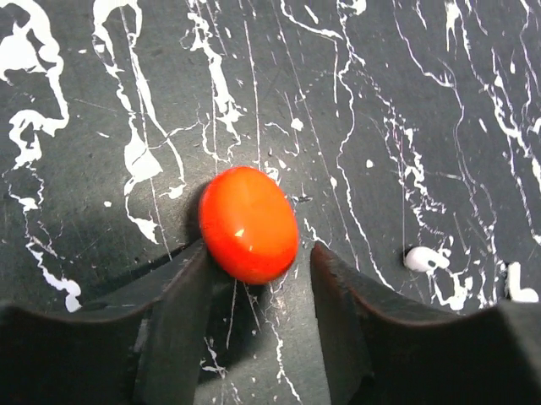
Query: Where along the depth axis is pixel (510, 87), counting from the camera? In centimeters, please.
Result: That's 23.9 centimeters.
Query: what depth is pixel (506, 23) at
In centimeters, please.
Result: Pixel (506, 23) sits about 24.3 centimeters away.
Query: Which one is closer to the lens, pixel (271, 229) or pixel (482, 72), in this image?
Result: The nearer one is pixel (271, 229).
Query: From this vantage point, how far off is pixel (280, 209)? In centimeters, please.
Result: 13.5 centimeters from the camera.
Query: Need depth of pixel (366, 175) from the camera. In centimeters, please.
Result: 18.7 centimeters from the camera.
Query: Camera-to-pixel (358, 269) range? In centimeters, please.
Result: Pixel (358, 269) sits about 18.1 centimeters away.
